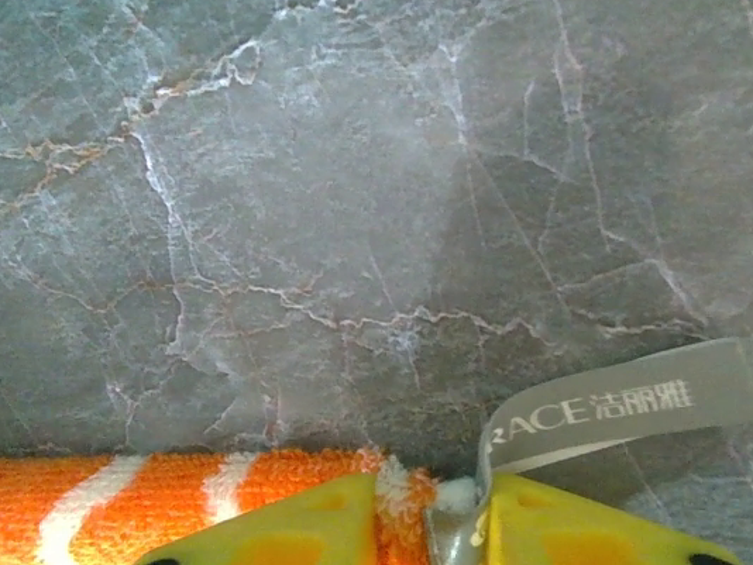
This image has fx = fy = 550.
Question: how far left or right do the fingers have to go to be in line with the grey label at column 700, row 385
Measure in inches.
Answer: Right 1.6 inches.

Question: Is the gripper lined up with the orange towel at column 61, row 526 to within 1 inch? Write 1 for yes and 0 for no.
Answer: 0

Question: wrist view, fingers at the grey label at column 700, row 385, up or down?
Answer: Up.

